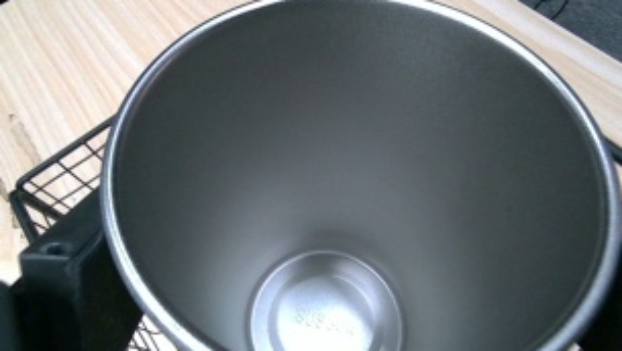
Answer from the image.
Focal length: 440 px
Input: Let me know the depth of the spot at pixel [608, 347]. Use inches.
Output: Looks like 3 in.
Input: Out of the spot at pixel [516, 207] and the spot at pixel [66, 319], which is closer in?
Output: Looks like the spot at pixel [66, 319].
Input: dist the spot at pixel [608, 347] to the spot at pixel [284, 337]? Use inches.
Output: 3 in or so.
